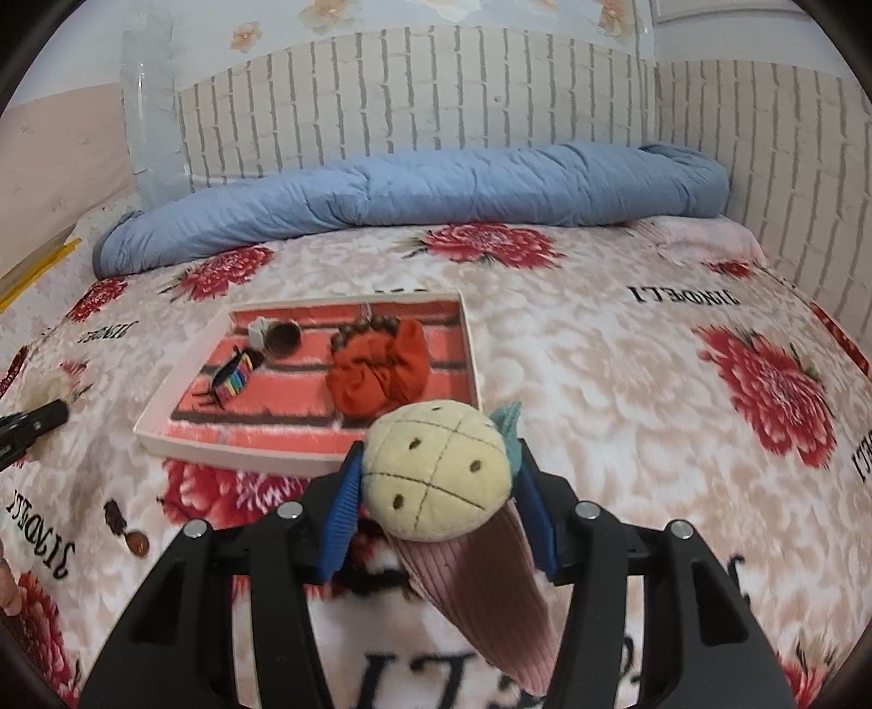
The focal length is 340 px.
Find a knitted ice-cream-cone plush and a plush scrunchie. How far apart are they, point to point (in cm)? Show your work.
Knitted ice-cream-cone plush: at (437, 468), depth ≈ 9.3 cm
Plush scrunchie: at (380, 372), depth ≈ 28.9 cm
Offset across the image ≈ 5.3 cm
Depth offset = 28.9 - 9.3 = 19.6 cm
Total distance = sqrt(offset across the image^2 + depth offset^2) = sqrt(5.3^2 + 19.6^2) = 20.3 cm
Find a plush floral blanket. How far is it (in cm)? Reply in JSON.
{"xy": [697, 392], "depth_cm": 28.5}
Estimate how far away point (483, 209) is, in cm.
69.7
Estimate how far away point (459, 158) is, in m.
0.752
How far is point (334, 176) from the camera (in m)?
0.710
